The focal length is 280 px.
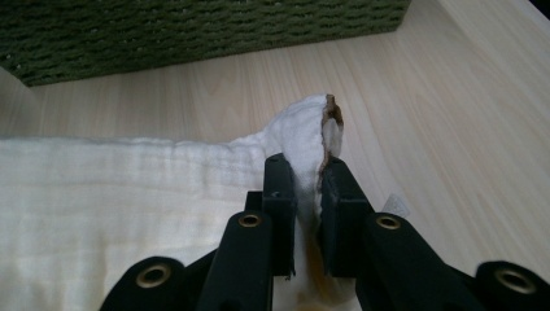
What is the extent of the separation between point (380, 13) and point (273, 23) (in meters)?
0.108

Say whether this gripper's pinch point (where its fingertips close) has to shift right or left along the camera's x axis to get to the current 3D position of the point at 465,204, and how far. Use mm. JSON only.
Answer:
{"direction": "right", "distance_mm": 133}

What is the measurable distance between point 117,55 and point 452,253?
1.040 ft

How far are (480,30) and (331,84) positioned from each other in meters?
0.179

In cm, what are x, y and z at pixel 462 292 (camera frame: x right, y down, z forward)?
(3.2, 2.3, 4.7)

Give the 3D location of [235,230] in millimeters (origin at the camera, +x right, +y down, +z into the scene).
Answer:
(-9, 17, 65)

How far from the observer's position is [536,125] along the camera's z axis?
239 millimetres

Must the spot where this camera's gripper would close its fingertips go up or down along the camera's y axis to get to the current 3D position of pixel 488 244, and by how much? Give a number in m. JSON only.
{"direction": "down", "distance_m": 0.055}

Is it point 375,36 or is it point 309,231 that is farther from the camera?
point 375,36

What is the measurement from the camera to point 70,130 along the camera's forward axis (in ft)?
0.804

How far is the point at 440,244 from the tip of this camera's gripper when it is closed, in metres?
0.146

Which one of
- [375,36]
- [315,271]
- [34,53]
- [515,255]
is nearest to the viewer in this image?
[315,271]

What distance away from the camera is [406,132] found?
238 millimetres

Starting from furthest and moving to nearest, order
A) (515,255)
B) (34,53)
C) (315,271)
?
(34,53), (515,255), (315,271)

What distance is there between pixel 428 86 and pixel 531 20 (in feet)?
0.518

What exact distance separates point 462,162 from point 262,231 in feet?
0.727

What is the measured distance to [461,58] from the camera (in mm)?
276

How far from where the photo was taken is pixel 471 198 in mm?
210

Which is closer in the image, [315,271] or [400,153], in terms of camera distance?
[315,271]

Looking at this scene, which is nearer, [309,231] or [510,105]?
[309,231]

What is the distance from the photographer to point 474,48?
0.928ft

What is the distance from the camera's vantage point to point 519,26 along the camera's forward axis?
11.67 inches

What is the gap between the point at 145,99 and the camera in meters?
0.261

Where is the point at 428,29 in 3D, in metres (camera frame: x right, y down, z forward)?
(0.164, -0.134, 0.298)

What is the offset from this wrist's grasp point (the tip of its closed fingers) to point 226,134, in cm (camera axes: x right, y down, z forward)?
(-5.0, -2.5, 12.8)

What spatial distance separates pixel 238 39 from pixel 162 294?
259mm

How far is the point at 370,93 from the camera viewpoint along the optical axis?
258mm
